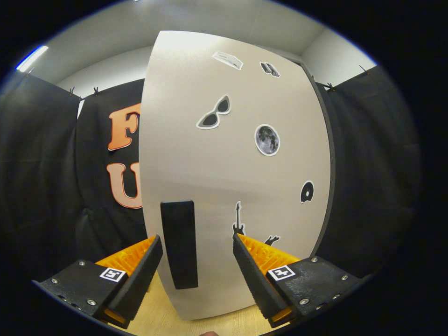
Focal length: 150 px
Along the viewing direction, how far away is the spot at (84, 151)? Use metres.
0.680
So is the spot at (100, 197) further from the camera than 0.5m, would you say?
yes
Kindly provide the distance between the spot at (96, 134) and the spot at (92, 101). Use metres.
0.341
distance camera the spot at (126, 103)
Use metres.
0.719
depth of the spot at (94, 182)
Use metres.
0.711
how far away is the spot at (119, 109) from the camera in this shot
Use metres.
0.717
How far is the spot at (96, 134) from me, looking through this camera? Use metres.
0.712
